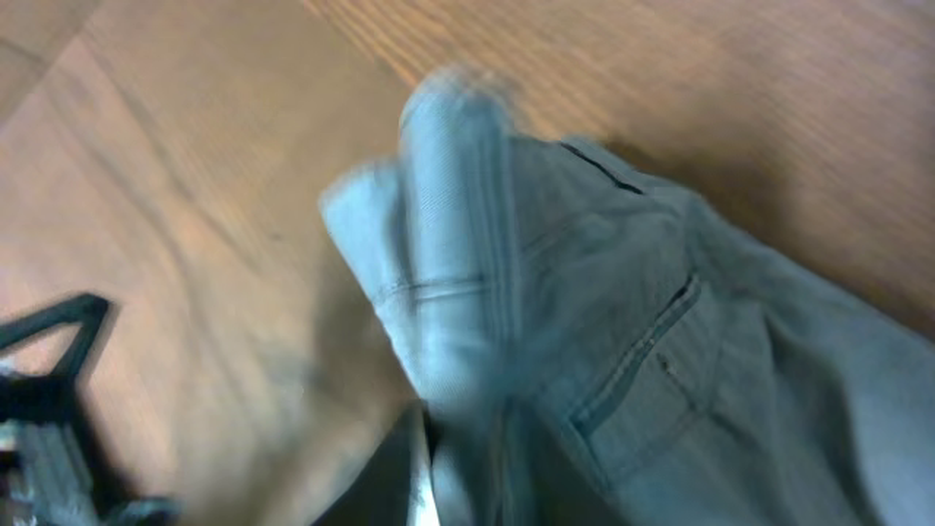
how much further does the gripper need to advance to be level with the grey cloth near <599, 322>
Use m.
The grey cloth near <599, 322> lies ahead of the gripper tips, along the gripper axis, by 0.134 m.
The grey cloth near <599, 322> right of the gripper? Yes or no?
Yes.
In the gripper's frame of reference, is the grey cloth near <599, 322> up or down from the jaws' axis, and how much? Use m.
The up/down offset of the grey cloth near <599, 322> from the tool axis, in the gripper's own frame, is 0.057 m down.
